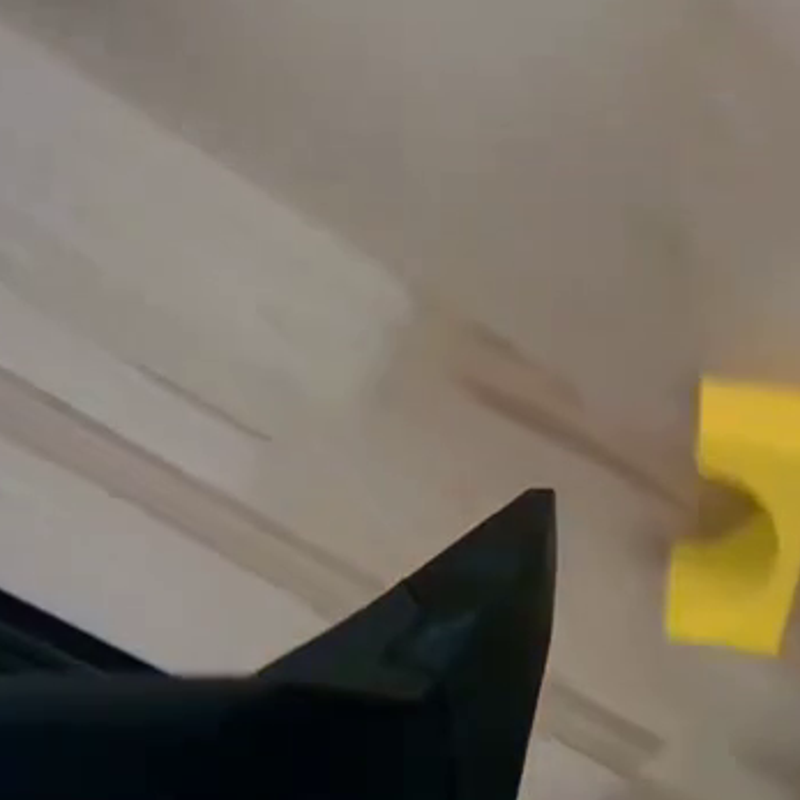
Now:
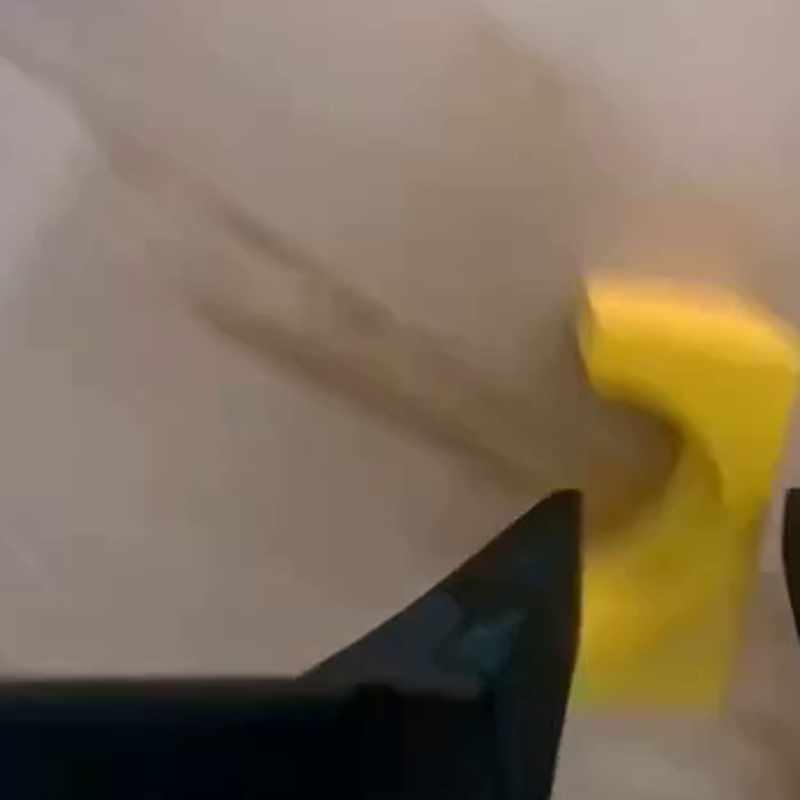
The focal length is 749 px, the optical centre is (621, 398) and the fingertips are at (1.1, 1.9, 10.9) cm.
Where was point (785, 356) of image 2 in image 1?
out of view
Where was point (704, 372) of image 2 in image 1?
[769, 464]
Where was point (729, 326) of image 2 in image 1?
[790, 429]
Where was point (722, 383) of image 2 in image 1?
[774, 477]
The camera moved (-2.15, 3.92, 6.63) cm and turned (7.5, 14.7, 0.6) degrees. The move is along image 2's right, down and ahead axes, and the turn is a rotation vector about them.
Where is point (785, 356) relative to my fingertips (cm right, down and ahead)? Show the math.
In image 1: out of view, so can't triangulate
Depth ≈ 10.2 cm
Right of the camera = (x − centre x) × depth ÷ focal length = (785 − 621) × 10.2 ÷ 749 = 2.2 cm
Down from the camera = (y − centre y) × depth ÷ focal length = (356 − 398) × 10.2 ÷ 749 = -0.6 cm
From the fingertips = (right, down, depth) − fingertips = (2.2, -0.6, 10.2) − (1.1, 1.9, 10.9) = (1.1, -2.5, -0.7) cm
Would closing now pinch that exact spot? no
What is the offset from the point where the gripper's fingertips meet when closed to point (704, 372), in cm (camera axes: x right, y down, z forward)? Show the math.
In image 1: (769, 464)
Lens distortion: small
Corrected for the turn = (769, 464) rotated by (-7.5, -14.7, -0.6) degrees = (577, 562)
Parallax in y = 562 − 372 = 190 px
Pixels from centre = 562 − 398 = 164 px
Depth = (focal length × move down − pixels from centre × move ahead) ÷ parallax = (749 × 3.92 − 164 × 6.63) ÷ 190 = (2936.08 − 1087.32) ÷ 190 = 1848.76 ÷ 190 = 9.7 cm
Right of the camera = (x − centre x) × depth ÷ focal length = (704 − 621) × 9.7 ÷ 749 = 1.1 cm
Down from the camera = (y − centre y) × depth ÷ focal length = (372 − 398) × 9.7 ÷ 749 = -0.3 cm
From the fingertips = (right, down, depth) − fingertips = (1.1, -0.3, 9.7) − (1.1, 1.9, 10.9) = (0.0, -2.2, -1.2) cm
Would closing now pinch that exact spot? no
